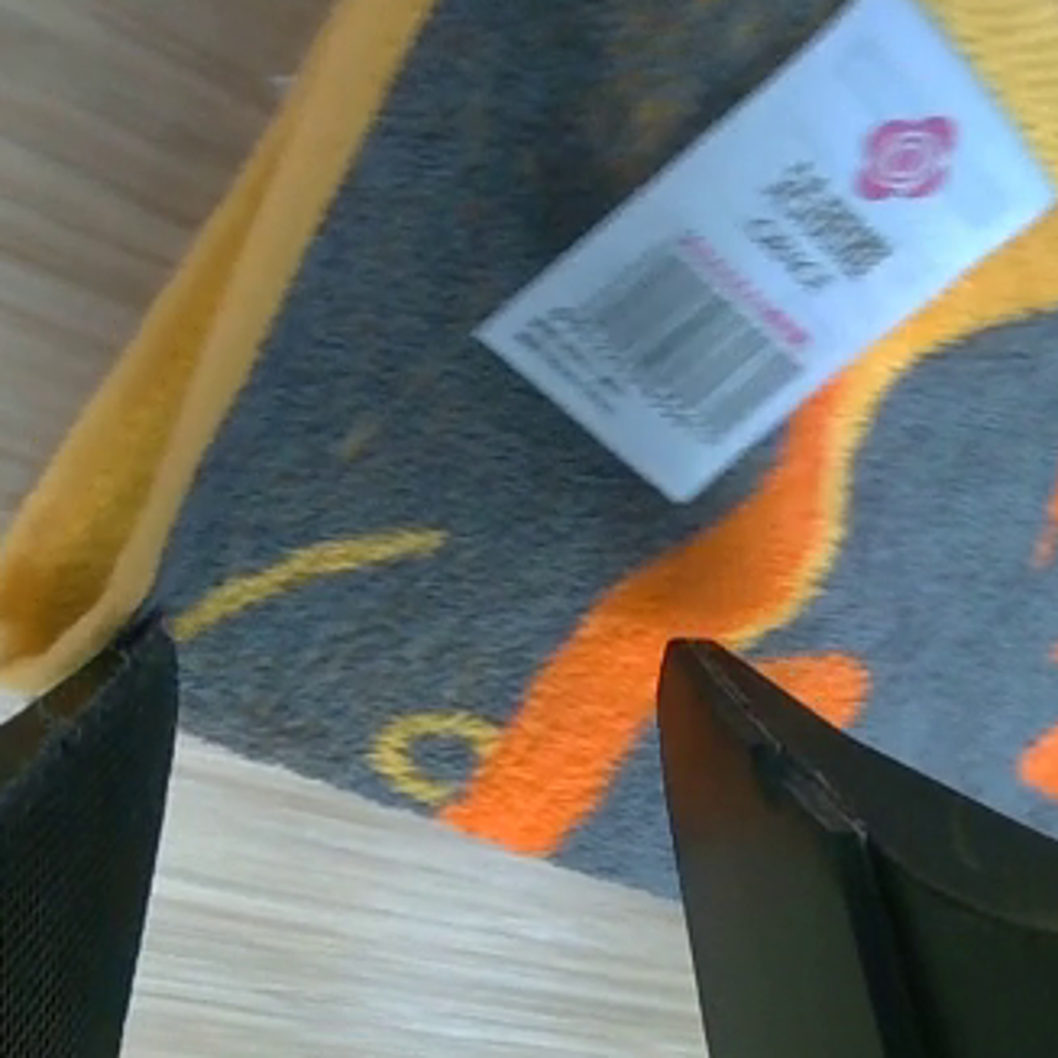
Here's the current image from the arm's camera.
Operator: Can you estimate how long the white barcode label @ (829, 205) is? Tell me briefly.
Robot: About 2.2 inches.
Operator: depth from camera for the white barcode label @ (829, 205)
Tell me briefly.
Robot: Roughly 5.4 inches.
